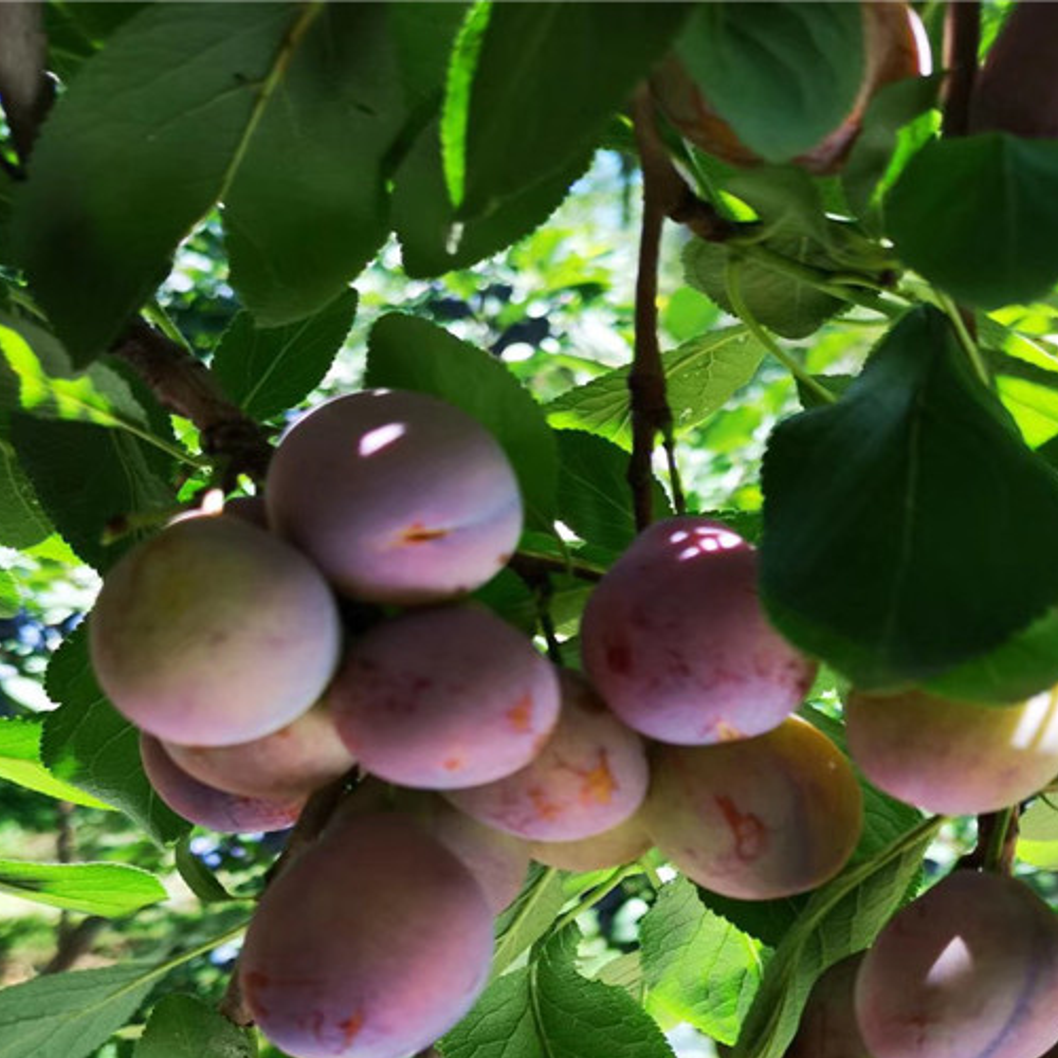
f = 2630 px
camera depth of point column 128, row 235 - 41.4 cm
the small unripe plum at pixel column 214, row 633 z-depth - 37.7 cm
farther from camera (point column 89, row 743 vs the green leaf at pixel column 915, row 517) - point column 89, row 743
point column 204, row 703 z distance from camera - 38.2 cm
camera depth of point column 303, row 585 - 38.7 cm
